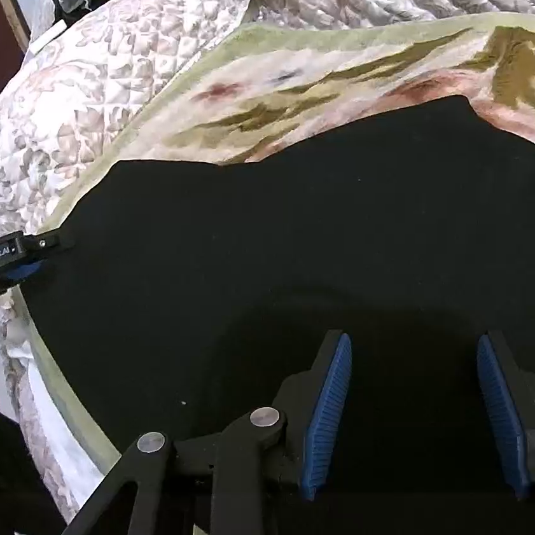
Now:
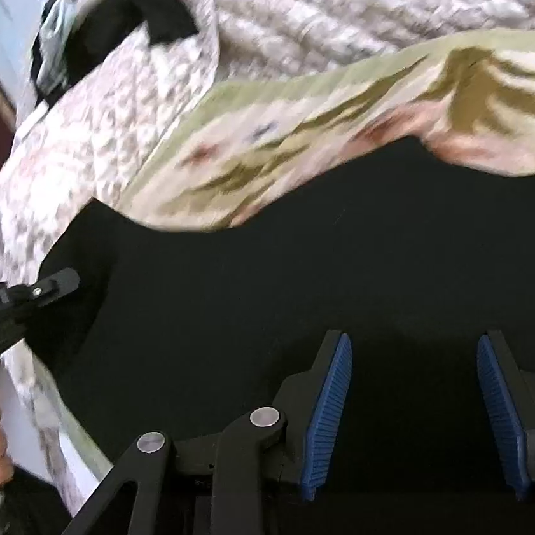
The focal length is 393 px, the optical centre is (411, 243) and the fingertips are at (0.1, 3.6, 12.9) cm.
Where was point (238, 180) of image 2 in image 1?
[257, 120]
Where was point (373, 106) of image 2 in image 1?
[411, 66]
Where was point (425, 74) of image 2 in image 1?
[468, 44]
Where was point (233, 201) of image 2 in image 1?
[250, 140]
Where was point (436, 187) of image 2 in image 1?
[470, 157]
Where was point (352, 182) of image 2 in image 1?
[382, 140]
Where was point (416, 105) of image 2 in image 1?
[458, 72]
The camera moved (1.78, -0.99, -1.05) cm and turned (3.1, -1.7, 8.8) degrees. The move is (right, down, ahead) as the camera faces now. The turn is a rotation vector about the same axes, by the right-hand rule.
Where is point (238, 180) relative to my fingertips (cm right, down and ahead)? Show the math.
In image 1: (257, 120)
Lens distortion: noticeable, but triangulation still works here
Without the rotation = (257, 120) rotated by (-3.1, 1.7, -8.8) degrees = (257, 168)
Shift in x = 257 - 238 = 19 px
Pixels from centre = 257 - 411 = -154 px
Depth = (focal length × move right - pixels from centre × move ahead) / shift = (393 × 1.78 - (-154) × (-1.05)) / 19 = (699.54 - 161.7) / 19 = 537.84 / 19 = 28.3 cm
Right of the camera ≈ -13.6 cm
Down from the camera ≈ -4.9 cm
From the fingertips = (right, down, depth) - fingertips = (-13.6, -4.9, 28.3) - (0.1, 3.6, 12.9) = (-13.7, -8.5, 15.4) cm
Between the fingers? no
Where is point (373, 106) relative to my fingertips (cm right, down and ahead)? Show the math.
In image 1: (411, 66)
Lens distortion: noticeable, but triangulation still works here
Without the rotation = (411, 66) rotated by (-3.1, 1.7, -8.8) degrees = (398, 92)
Shift in x = 398 - 373 = 25 px
Pixels from centre = 398 - 411 = -13 px
Depth = (focal length × move right - pixels from centre × move ahead) / shift = (393 × 1.78 - (-13) × (-1.05)) / 25 = (699.54 - 13.65) / 25 = 685.89 / 25 = 27.4 cm
Right of the camera ≈ -2.8 cm
Down from the camera ≈ -10.0 cm
From the fingertips = (right, down, depth) - fingertips = (-2.8, -10.0, 27.4) - (0.1, 3.6, 12.9) = (-2.9, -13.6, 14.5) cm
Between the fingers? no
